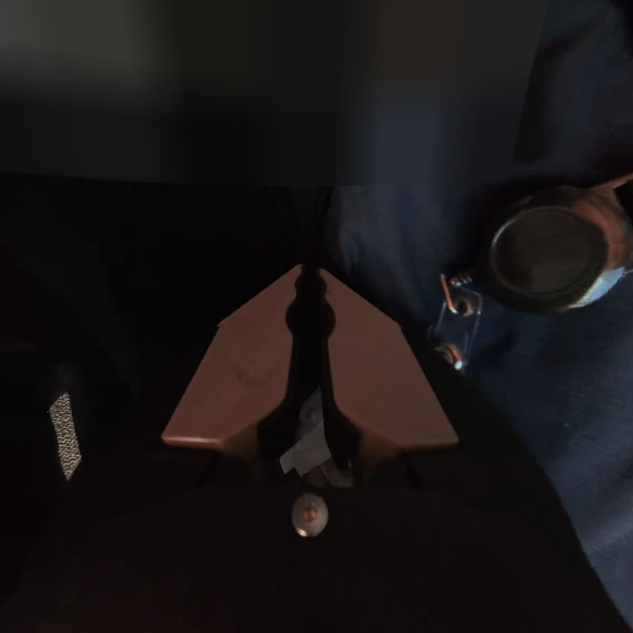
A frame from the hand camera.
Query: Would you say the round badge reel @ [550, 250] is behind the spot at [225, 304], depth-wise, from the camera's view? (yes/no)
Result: No.
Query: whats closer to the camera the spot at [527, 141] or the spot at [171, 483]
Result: The spot at [171, 483], by the look of it.
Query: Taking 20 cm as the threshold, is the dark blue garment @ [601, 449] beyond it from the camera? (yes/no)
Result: No.
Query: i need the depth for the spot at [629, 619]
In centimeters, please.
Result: 9.7 cm.
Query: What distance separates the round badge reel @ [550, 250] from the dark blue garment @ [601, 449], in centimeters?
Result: About 6.0 cm apart.
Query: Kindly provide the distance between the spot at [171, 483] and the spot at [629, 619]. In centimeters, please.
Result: About 13.7 cm.
